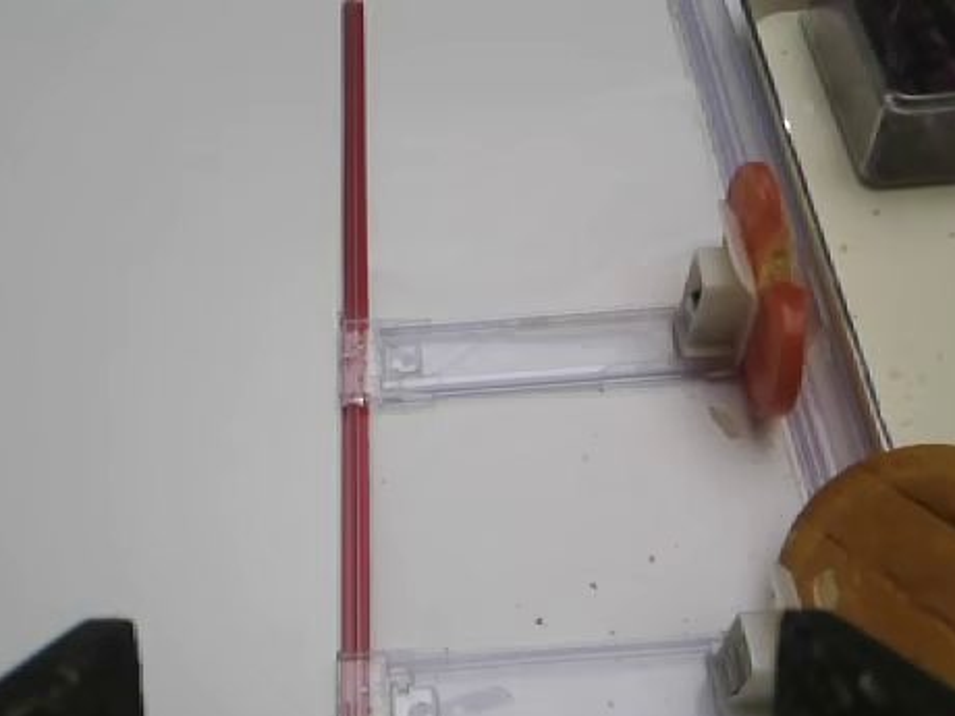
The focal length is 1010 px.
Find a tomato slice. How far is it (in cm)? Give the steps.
Pixel: (773, 353)
Opposite edges: (767, 419), (782, 280)
Apparent span = sqrt((782 - 767)**2 + (419 - 280)**2) = 140 px
True span ~ 4.7 cm
Distance from the camera = focal length * true span / apparent span = 1010 * 4.7 / 140 = 33.9 cm
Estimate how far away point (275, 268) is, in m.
0.430
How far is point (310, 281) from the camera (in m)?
0.425
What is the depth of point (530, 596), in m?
0.348
